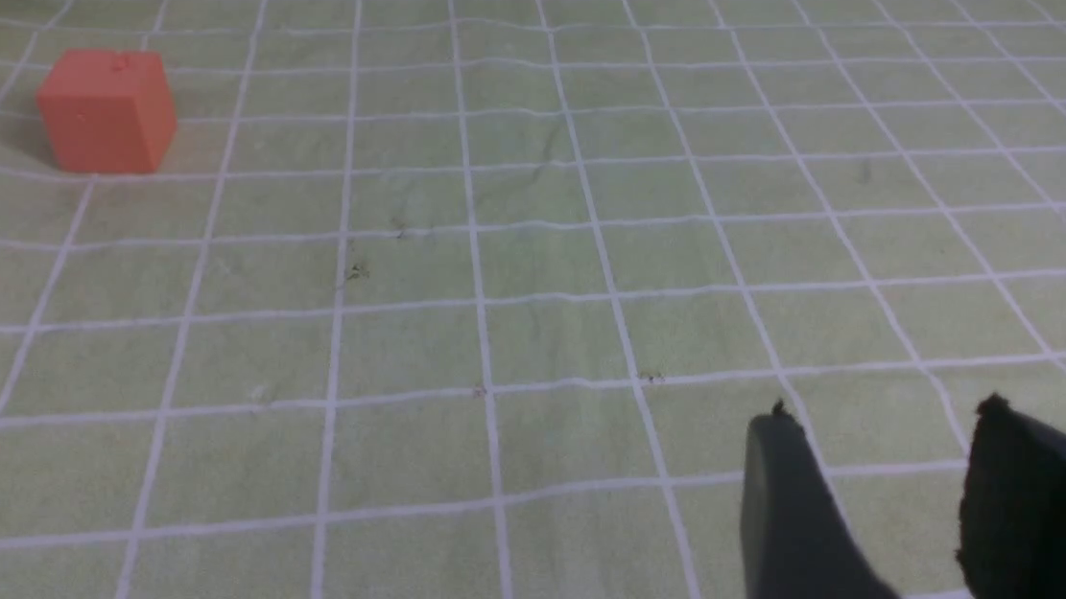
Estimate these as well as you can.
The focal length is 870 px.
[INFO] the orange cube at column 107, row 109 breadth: 5.0 cm
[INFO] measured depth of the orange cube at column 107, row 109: 32.3 cm
